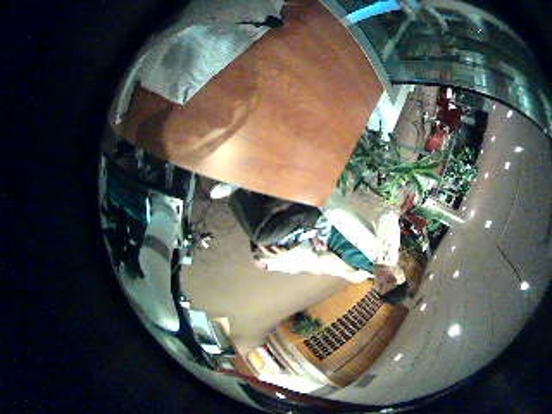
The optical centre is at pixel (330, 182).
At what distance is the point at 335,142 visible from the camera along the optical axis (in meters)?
0.44

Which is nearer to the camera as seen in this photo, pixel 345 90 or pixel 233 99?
pixel 233 99

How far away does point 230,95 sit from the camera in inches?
7.77

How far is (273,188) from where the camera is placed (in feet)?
1.16

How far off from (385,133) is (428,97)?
3.75m

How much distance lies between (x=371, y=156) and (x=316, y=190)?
1.556 ft

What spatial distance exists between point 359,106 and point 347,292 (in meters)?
5.64

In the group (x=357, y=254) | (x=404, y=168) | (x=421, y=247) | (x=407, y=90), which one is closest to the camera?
(x=404, y=168)

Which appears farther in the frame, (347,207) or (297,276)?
(297,276)

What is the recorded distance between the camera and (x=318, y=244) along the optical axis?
30.27 inches

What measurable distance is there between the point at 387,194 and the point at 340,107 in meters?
0.69

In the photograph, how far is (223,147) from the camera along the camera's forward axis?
0.23 metres

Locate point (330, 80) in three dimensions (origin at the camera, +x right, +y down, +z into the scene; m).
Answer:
(-0.002, -0.310, 0.329)

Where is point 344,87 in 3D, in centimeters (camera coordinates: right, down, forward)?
(4.3, -31.6, 36.8)

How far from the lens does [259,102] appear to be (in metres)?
0.25

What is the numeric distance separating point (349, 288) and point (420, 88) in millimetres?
6927

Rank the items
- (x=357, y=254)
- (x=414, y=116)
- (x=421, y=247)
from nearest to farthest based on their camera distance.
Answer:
(x=357, y=254), (x=414, y=116), (x=421, y=247)

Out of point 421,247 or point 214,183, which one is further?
point 421,247

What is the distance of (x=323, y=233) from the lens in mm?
763

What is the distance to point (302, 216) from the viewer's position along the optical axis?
0.72m

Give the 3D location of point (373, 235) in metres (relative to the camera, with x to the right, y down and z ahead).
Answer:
(0.273, 0.343, 0.776)

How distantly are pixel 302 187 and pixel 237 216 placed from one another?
1.867ft

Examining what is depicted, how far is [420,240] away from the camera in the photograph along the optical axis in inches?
197.88
